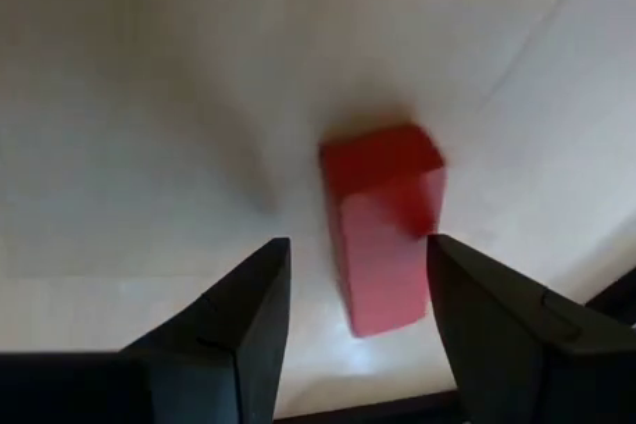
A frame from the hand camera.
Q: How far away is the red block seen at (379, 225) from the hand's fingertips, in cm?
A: 1.1 cm
